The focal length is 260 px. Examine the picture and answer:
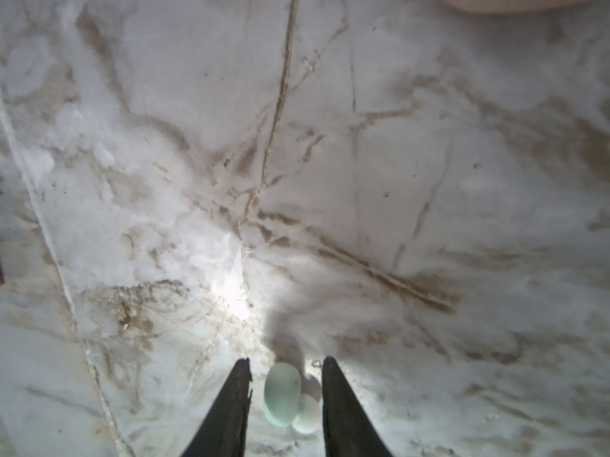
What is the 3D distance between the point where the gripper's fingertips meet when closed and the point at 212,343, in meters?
0.038

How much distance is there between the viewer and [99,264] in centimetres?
11.5

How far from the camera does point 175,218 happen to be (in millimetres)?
106

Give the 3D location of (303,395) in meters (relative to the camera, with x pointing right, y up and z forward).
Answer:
(-0.001, -0.065, 0.106)

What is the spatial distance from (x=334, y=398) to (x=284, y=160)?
0.075 meters

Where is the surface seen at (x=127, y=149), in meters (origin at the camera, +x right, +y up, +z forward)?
(-0.077, 0.032, 0.104)

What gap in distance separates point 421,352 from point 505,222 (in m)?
0.052

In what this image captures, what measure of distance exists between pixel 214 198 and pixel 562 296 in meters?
0.126

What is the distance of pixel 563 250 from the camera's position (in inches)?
3.48

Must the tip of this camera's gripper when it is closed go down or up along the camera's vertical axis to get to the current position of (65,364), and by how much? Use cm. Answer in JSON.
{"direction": "down", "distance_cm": 1.8}

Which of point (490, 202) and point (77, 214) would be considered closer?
point (490, 202)

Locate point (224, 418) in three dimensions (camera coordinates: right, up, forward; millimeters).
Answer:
(-21, -46, 65)

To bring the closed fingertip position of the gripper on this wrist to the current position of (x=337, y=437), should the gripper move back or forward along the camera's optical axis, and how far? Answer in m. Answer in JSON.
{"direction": "back", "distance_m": 0.026}

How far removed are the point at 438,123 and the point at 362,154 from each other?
0.025 m

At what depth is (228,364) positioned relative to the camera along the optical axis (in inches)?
4.42

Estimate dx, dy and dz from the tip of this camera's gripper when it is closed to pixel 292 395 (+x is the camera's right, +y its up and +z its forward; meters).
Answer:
(0.003, -0.010, 0.004)

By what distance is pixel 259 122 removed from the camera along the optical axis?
95mm

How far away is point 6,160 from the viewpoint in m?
0.114

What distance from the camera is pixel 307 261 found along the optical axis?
0.330 feet

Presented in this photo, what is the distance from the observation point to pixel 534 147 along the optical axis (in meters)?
0.085

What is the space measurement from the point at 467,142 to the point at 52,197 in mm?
176

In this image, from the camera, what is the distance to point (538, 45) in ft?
0.267

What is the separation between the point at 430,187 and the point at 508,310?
0.156 feet

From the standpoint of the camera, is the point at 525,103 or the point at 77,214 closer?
the point at 525,103
